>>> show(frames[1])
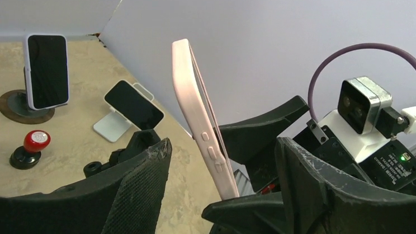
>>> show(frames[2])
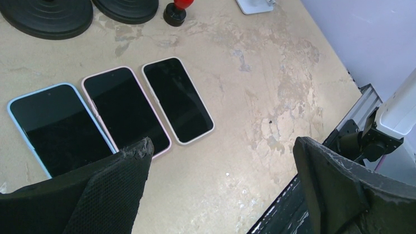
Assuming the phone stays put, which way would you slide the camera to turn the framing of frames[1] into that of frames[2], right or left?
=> left
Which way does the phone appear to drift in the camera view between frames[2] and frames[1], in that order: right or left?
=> left
